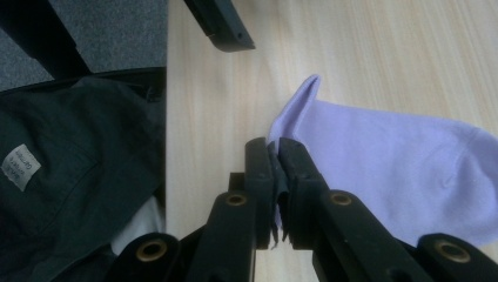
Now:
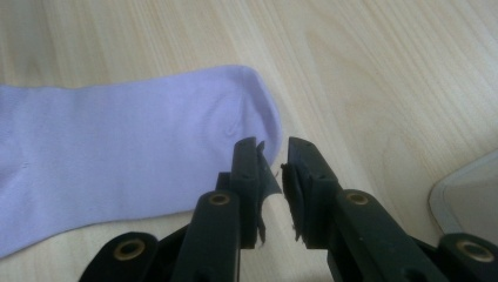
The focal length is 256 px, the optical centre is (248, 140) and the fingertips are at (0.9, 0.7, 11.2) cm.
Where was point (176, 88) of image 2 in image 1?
[399, 127]
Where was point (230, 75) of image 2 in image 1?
[456, 131]
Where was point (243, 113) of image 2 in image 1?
[463, 170]
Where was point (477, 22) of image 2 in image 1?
out of view
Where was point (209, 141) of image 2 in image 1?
[424, 187]
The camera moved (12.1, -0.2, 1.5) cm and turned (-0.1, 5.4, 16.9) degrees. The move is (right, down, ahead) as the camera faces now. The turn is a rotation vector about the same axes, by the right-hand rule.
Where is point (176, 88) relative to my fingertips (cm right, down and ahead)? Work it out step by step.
Match in image 1: (399, 127)
Lens distortion: small
Corrected for the turn = (399, 127) rotated by (0.1, -5.4, -16.9) degrees = (359, 89)
Disparity in x = 359 - 176 = 183 px
Pixels from centre = 359 - 248 = 111 px
Depth = (focal length * move right - pixels from centre * move ahead) / disparity = (256 * 12.1 - 111 * 1.5) / 183 = (3097.6 - 166.5) / 183 = 2931.1 / 183 = 16.0 cm
Right of the camera = (x - centre x) * depth / focal length = (176 - 248) * 16.0 / 256 = -4.5 cm
Down from the camera = (y - centre y) * depth / focal length = (88 - 140) * 16.0 / 256 = -3.2 cm
Offset = (right, down, depth) - fingertips = (-4.5, -3.2, 16.0) - (0.9, 0.7, 11.2) = (-5.4, -3.9, 4.8) cm
Would closing now pinch that exact spot? no
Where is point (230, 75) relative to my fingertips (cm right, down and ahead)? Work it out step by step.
Match in image 1: (456, 131)
Lens distortion: small
Corrected for the turn = (456, 131) rotated by (0.1, -5.4, -16.9) degrees = (408, 78)
Disparity in x = 408 - 230 = 178 px
Pixels from centre = 408 - 248 = 160 px
Depth = (focal length * move right - pixels from centre * move ahead) / disparity = (256 * 12.1 - 160 * 1.5) / 178 = (3097.6 - 240) / 178 = 2857.6 / 178 = 16.1 cm
Right of the camera = (x - centre x) * depth / focal length = (230 - 248) * 16.1 / 256 = -1.1 cm
Down from the camera = (y - centre y) * depth / focal length = (75 - 140) * 16.1 / 256 = -4.1 cm
Offset = (right, down, depth) - fingertips = (-1.1, -4.1, 16.1) - (0.9, 0.7, 11.2) = (-2.0, -4.8, 4.9) cm
Would closing now pinch that exact spot? no
